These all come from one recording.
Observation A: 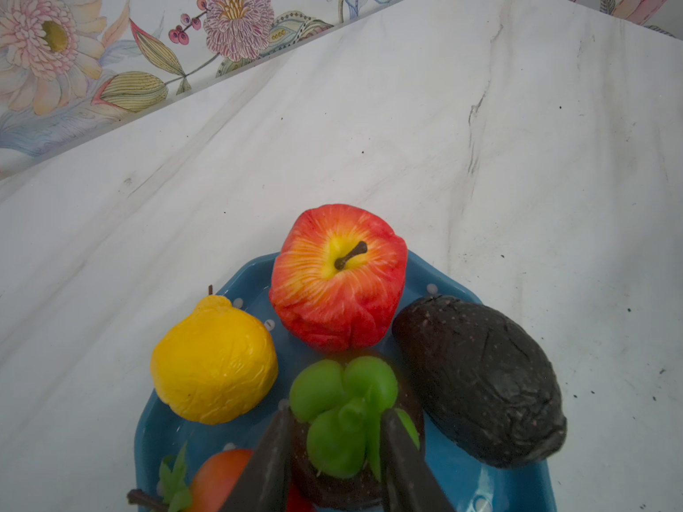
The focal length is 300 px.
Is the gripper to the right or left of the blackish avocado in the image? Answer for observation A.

Left

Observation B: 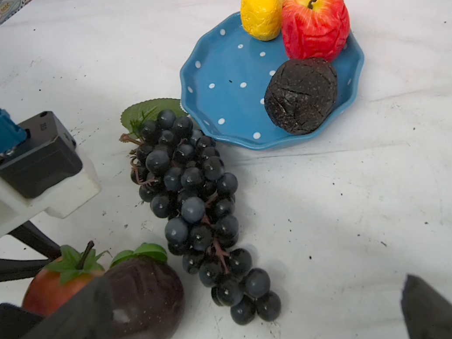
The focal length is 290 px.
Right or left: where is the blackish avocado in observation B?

Right

